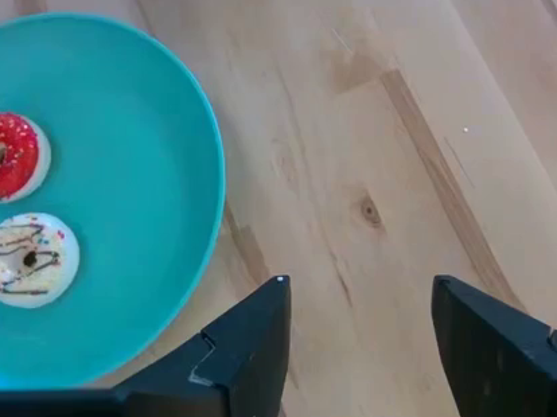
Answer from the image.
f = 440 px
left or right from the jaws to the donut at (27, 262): left
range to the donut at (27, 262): 21.9 centimetres
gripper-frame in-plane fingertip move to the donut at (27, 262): 16.2 centimetres left; 3.8 centimetres down
